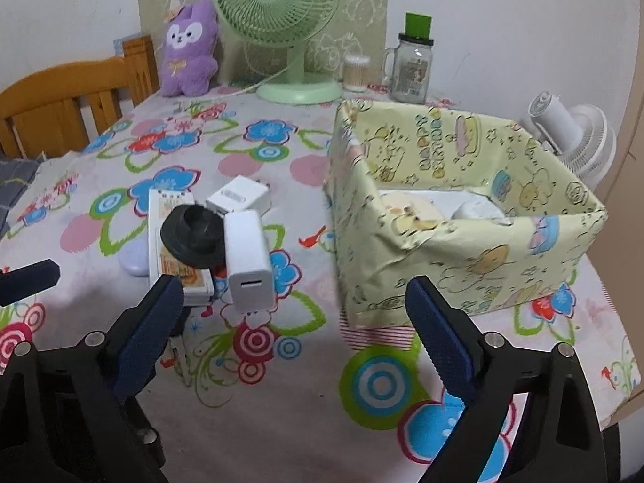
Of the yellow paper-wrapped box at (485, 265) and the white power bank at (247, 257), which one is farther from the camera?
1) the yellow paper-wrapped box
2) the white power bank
2
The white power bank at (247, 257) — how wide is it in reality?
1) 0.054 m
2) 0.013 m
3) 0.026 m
3
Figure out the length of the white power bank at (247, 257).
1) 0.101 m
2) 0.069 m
2
